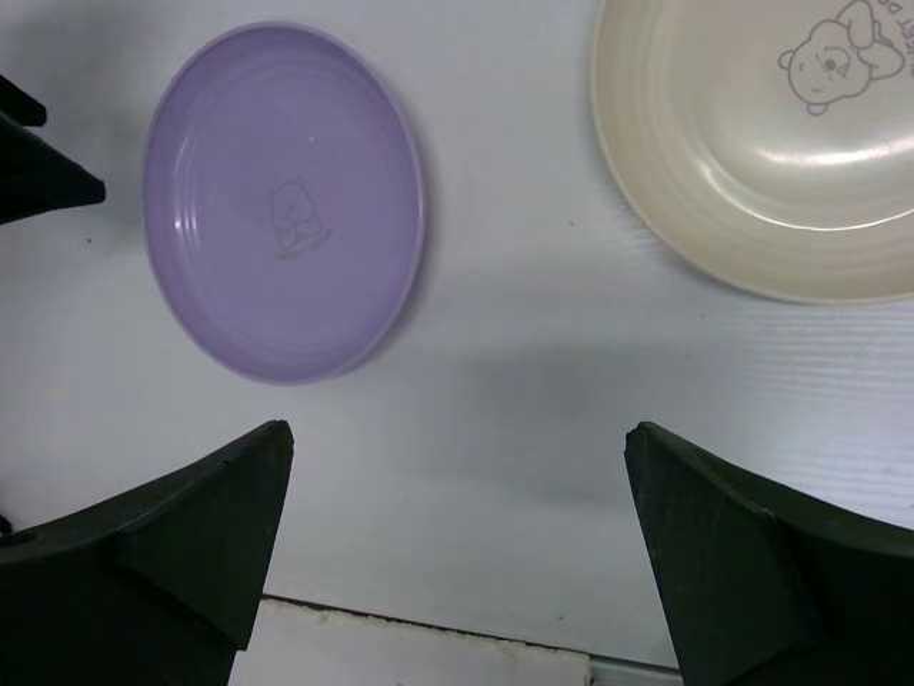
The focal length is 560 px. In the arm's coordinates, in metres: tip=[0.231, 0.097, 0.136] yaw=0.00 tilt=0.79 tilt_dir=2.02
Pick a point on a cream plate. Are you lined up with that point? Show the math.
Cream plate: pixel (757, 117)
Where the gripper would land if lowered vertically: (579, 349)
Offset right in the picture ≈ 0.076 m
Offset up in the picture ≈ 0.105 m
Picture right, in the arm's axes = (cos(yaw), sin(yaw)) = (cos(0.00), sin(0.00)) = (1.000, 0.000)
Picture up, in the arm's axes = (-sin(yaw), cos(yaw)) = (0.000, 1.000)
Move = offset right × picture right + offset up × picture up = 0.076 × (1.000, 0.000) + 0.105 × (0.000, 1.000) = (0.076, 0.105) m
Target = tip + move = (0.231, 0.097) + (0.076, 0.105) = (0.307, 0.202) m
Distance to move = √(0.076² + 0.105²) = 0.130 m
Lined up (within 0.02 m)? 0.130 ≥ 0.02, so no
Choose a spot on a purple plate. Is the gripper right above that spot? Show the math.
Purple plate: pixel (283, 193)
Where the gripper would land if lowered vertically: (579, 349)
Offset right in the picture ≈ -0.177 m
Offset up in the picture ≈ 0.085 m
Picture right, in the arm's axes = (cos(yaw), sin(yaw)) = (cos(0.00), sin(0.00)) = (1.000, 0.000)
Picture up, in the arm's axes = (-sin(yaw), cos(yaw)) = (0.000, 1.000)
Move = offset right × picture right + offset up × picture up = -0.177 × (1.000, 0.000) + 0.085 × (0.000, 1.000) = (-0.177, 0.085) m
Target = tip + move = (0.231, 0.097) + (-0.177, 0.085) = (0.054, 0.182) m
Distance to move = √((-0.177)² + 0.085²) = 0.196 m
Lined up (within 0.02 m)? 0.196 ≥ 0.02, so no
